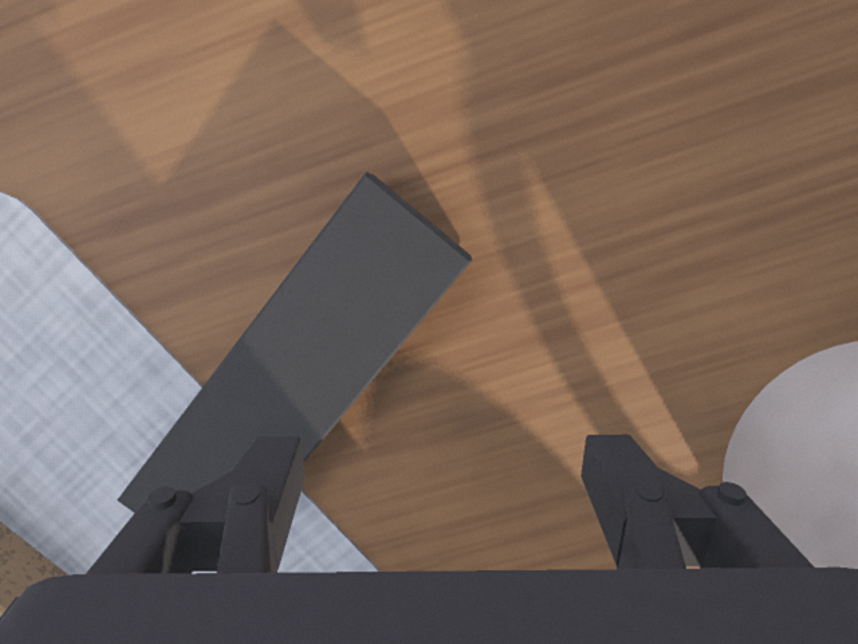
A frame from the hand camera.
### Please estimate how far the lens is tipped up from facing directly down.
roughly 12°

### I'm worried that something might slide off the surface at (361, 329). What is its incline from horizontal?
roughly 0°

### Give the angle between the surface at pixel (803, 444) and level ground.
roughly 88°

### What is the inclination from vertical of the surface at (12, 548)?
roughly 0°

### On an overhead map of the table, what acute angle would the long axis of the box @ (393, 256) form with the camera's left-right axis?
roughly 51°

